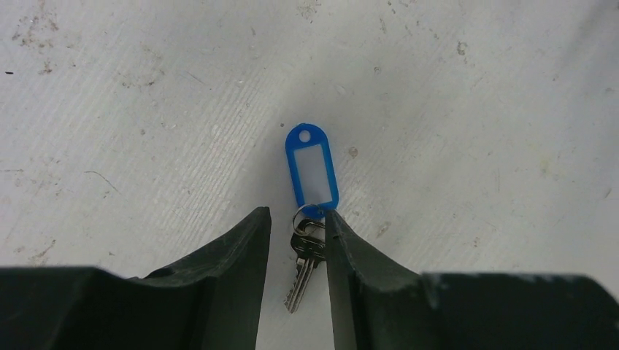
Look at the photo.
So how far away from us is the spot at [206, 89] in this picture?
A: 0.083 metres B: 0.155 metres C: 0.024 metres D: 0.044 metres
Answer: B
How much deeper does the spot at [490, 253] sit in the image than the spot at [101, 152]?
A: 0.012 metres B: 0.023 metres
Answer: B
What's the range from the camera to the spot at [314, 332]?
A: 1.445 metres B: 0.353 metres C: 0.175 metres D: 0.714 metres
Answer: C
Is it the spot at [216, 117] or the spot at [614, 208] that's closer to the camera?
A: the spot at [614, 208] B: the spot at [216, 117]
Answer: B
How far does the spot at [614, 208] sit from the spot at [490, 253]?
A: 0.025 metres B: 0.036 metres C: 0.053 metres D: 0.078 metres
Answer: D
